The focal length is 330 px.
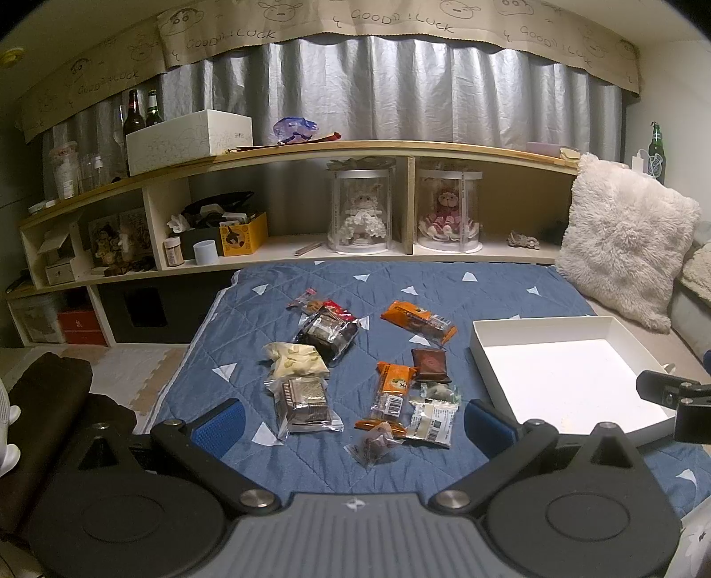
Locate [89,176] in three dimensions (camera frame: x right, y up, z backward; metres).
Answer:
(-0.858, 0.479, -0.736)

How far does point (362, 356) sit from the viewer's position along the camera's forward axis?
529 millimetres

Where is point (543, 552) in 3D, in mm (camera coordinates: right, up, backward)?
(32, -39, -40)

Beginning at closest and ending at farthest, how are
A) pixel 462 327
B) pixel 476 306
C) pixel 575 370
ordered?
pixel 575 370 < pixel 462 327 < pixel 476 306

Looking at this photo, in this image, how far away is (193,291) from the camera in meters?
0.903

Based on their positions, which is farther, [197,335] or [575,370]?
[197,335]

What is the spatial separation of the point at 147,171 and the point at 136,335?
0.583m

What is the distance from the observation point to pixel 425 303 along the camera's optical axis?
0.657m

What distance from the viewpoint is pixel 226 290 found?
2.319 feet

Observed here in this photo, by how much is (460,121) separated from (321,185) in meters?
0.525

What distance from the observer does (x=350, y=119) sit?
36.79 inches

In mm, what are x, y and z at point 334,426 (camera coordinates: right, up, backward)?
(-25, -127, -400)

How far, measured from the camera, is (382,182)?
0.798 m

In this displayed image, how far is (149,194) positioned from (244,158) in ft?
0.990

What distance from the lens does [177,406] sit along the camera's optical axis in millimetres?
411

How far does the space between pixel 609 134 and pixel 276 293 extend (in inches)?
54.39

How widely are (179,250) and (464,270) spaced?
2.595 ft

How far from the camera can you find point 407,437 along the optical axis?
37.9 centimetres

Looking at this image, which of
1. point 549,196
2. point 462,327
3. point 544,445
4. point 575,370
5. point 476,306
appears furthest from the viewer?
point 549,196

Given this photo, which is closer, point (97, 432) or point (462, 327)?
point (97, 432)

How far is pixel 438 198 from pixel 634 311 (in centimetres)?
60.6

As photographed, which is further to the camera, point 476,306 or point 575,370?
point 476,306

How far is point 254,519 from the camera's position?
5.4cm
